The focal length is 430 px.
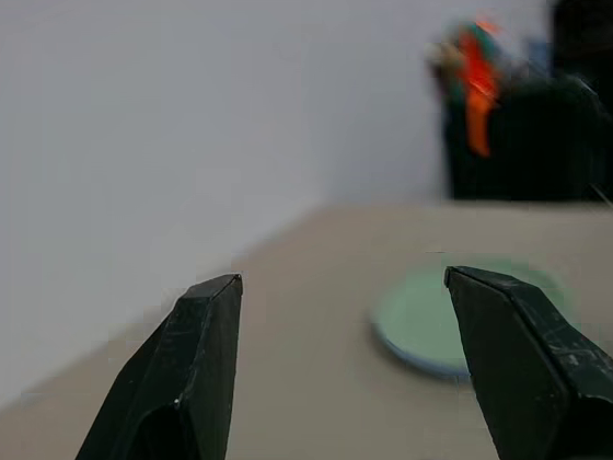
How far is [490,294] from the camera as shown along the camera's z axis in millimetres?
85

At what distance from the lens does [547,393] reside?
6.5 cm

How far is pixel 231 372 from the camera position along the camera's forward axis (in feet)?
0.289

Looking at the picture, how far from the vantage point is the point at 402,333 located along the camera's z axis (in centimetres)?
46.2

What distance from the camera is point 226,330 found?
0.276 feet

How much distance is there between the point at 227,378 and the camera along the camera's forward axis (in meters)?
0.082

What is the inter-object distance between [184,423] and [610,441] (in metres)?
0.061

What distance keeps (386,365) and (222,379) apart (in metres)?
0.383

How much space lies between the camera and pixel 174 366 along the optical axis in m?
0.065

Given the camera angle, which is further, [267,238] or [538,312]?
[267,238]

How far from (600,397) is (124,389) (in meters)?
0.069

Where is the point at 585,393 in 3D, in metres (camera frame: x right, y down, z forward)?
(0.040, 0.023, 0.061)

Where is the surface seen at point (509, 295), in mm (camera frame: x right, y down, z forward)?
(38, 12, 80)

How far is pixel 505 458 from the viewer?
0.077 meters

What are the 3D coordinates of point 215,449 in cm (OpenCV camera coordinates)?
(-1.5, 3.7, 7.1)

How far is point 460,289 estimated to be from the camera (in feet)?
0.331

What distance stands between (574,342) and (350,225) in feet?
2.509
